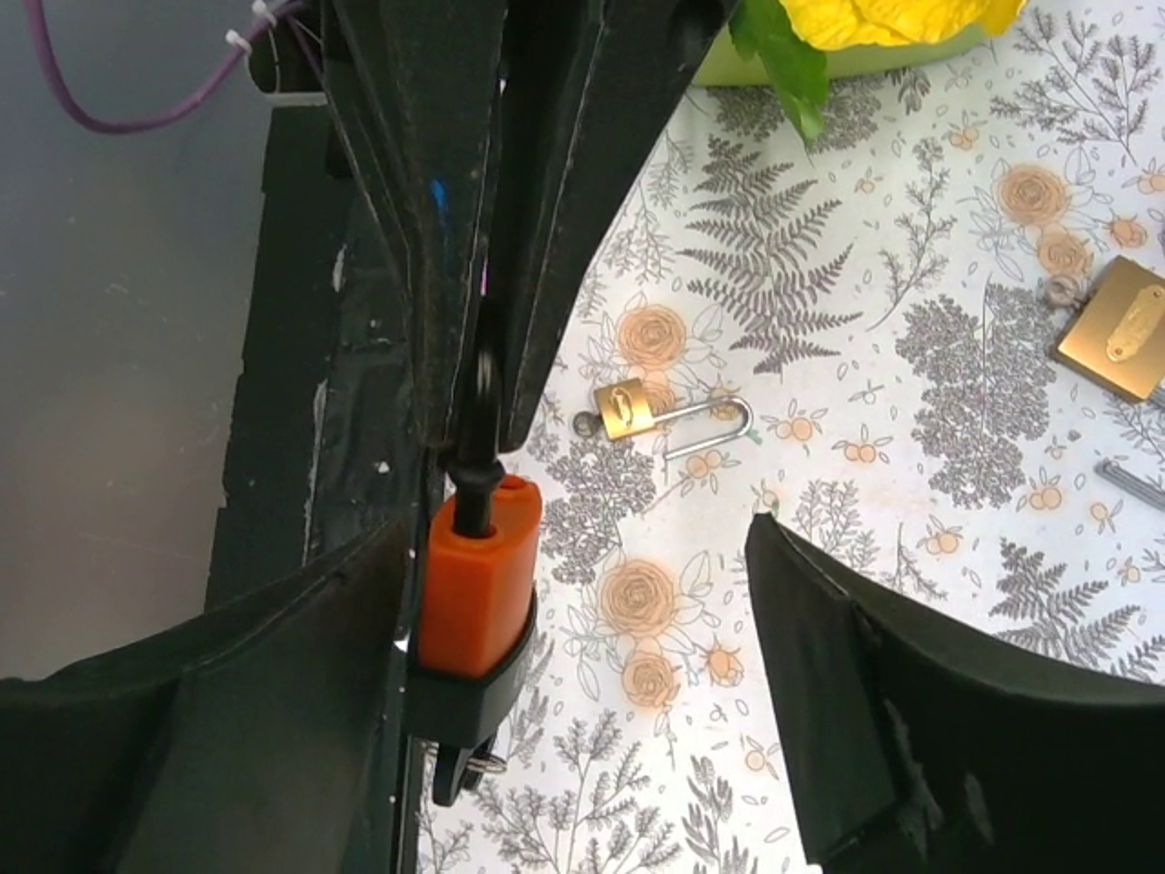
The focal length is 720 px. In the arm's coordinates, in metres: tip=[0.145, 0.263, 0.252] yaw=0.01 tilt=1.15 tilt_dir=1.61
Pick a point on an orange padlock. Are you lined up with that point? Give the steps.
Orange padlock: pixel (479, 581)
Where the gripper would land if lowered straight down: (612, 606)
Gap right in the picture ≈ -0.016 m
Gap up in the picture ≈ -0.011 m (measured in the arm's xy plane; from this camera angle, the point appears above the landing spot)
Picture right, in the arm's axes = (cos(yaw), sin(yaw)) = (cos(0.01), sin(0.01)) = (1.000, 0.010)
Picture up, in the arm's axes = (-sin(yaw), cos(yaw)) = (-0.010, 1.000)
Move = gap right × picture right + gap up × picture up = -0.016 × (1.000, 0.010) + (-0.011) × (-0.010, 1.000) = (-0.016, -0.011) m
New position = tip + move = (0.145, 0.263) + (-0.016, -0.011) = (0.129, 0.252) m
Distance to move = √((-0.016)² + (-0.011)²) = 0.019 m
Lined up (within 0.02 m)? 0.019 < 0.02, so yes
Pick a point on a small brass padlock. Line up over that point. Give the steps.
Small brass padlock: pixel (625, 414)
Where the gripper would land if lowered straight down: (612, 606)
Gap right in the picture ≈ 0.008 m
Gap up in the picture ≈ 0.102 m
Picture right, in the arm's axes = (cos(yaw), sin(yaw)) = (cos(0.01), sin(0.01)) = (1.000, 0.010)
Picture up, in the arm's axes = (-sin(yaw), cos(yaw)) = (-0.010, 1.000)
Move = gap right × picture right + gap up × picture up = 0.008 × (1.000, 0.010) + 0.102 × (-0.010, 1.000) = (0.007, 0.102) m
New position = tip + move = (0.145, 0.263) + (0.007, 0.102) = (0.152, 0.365) m
Distance to move = √(0.007² + 0.102²) = 0.102 m
Lined up to begin with (within 0.02 m)? 0.102 ≥ 0.02, so no
